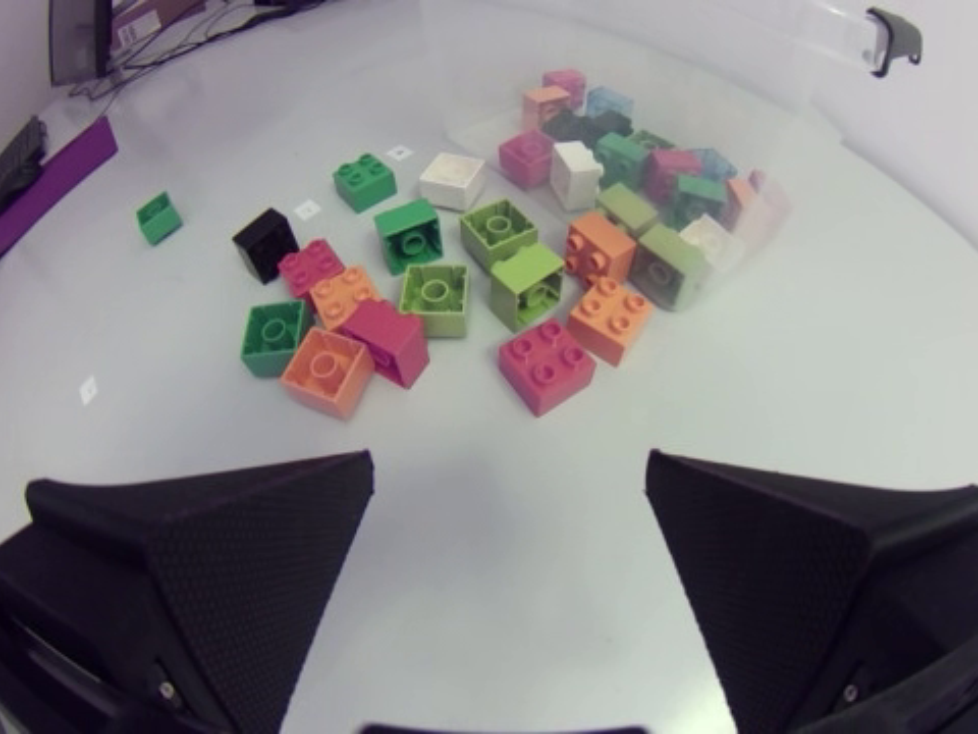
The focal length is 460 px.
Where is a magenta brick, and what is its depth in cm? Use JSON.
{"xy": [545, 363], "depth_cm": 19.8}
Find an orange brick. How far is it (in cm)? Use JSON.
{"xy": [608, 317], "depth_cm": 21.7}
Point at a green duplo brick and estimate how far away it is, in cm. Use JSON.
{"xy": [278, 327], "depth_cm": 21.2}
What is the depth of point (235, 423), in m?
0.201
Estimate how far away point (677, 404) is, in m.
0.213
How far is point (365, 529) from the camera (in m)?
0.177
